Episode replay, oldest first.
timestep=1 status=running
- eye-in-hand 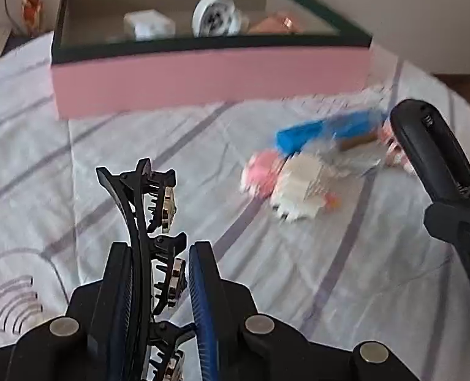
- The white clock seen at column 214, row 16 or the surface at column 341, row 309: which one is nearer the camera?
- The surface at column 341, row 309
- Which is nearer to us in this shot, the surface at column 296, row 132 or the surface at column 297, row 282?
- The surface at column 297, row 282
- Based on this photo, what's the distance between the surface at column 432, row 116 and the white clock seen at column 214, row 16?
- 26.1cm
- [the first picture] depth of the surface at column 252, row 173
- 22.1cm
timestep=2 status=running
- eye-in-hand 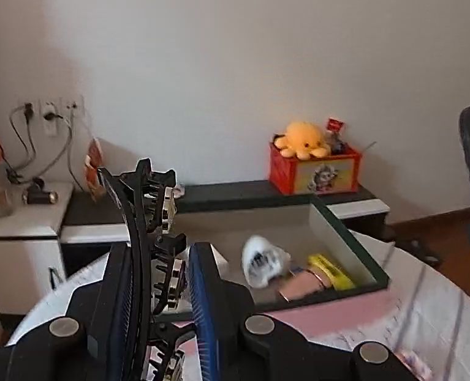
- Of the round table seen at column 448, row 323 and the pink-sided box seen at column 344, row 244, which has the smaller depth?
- The round table
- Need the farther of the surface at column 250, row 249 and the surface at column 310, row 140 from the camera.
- The surface at column 310, row 140
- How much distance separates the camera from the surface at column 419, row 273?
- 47.9cm
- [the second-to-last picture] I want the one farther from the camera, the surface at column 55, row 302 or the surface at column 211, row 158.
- The surface at column 211, row 158
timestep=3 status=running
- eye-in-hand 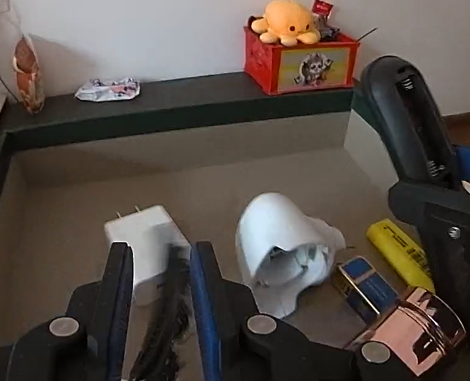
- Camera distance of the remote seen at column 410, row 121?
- 14.8cm
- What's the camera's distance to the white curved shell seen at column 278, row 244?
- 17.6cm
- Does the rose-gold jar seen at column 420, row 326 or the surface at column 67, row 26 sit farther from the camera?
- The surface at column 67, row 26
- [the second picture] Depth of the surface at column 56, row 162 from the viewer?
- 132.7cm
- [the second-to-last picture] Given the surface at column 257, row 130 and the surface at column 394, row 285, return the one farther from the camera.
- The surface at column 257, row 130
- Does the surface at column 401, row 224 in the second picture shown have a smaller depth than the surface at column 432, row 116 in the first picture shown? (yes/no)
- No
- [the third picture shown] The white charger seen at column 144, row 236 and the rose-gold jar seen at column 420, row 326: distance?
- 14.9cm
